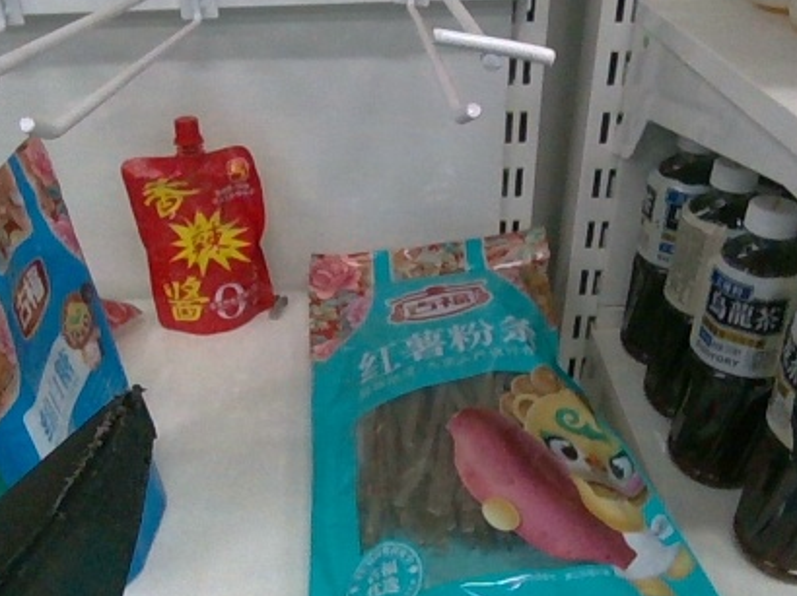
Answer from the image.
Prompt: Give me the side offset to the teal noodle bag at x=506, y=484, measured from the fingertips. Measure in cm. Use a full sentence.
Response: The lateral shift required before the jaws line up with the teal noodle bag at x=506, y=484 is 5.3 cm right.

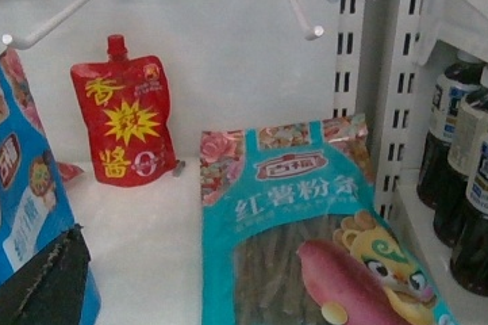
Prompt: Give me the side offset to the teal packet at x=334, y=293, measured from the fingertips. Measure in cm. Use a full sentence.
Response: The lateral shift required before the jaws line up with the teal packet at x=334, y=293 is 5.3 cm right.

